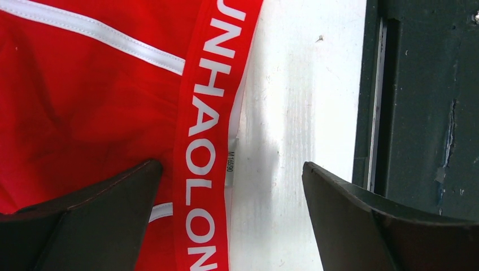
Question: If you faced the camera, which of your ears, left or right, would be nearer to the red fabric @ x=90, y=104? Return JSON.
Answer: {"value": "right"}

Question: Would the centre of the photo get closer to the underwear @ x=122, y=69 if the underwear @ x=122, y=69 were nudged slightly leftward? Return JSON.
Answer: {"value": "no"}

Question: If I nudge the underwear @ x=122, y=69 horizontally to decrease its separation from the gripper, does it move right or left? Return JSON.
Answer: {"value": "right"}

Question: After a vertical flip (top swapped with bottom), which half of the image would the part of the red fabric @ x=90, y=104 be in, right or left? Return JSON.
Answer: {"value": "left"}

